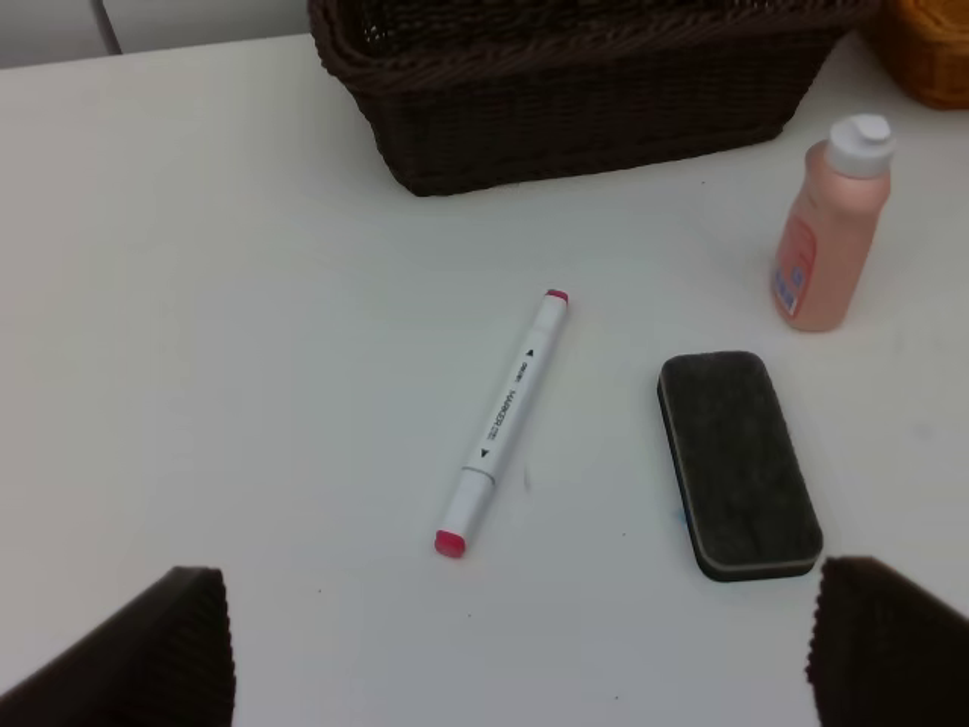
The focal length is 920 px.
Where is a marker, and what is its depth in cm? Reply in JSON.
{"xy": [482, 470], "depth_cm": 43.3}
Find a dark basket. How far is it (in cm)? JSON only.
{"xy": [479, 94], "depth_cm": 48.4}
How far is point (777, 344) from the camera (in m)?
0.49
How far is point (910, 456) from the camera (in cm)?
44.5
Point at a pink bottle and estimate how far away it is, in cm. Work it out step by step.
Location: (828, 234)
Endpoints: (792, 208), (874, 233)
Apparent size = √((874 − 792)² + (233 − 208)²) = 86 px
Physical size ≈ 4.0 cm
Distance = focal length × physical size / apparent size = 920 × 4.0 / 86 = 42.8 cm
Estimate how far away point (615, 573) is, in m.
0.41
